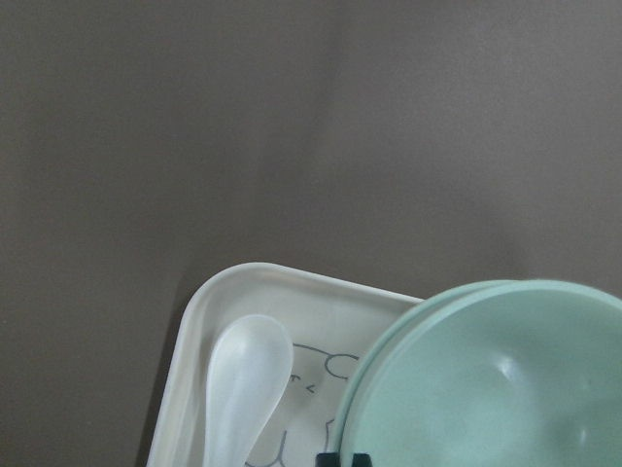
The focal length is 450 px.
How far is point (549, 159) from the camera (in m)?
0.231
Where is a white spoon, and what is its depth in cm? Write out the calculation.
Location: (248, 390)
Opposite edges: (206, 387), (281, 396)
Apparent size = sqrt((281 - 206)**2 + (396 - 387)**2) = 76 px
Physical size ~ 3.4 cm
Distance = focal length * physical size / apparent size = 450 * 3.4 / 76 = 20.1 cm
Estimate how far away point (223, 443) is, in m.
0.202
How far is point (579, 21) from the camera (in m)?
0.230
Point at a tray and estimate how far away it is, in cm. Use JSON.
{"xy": [194, 340], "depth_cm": 20.9}
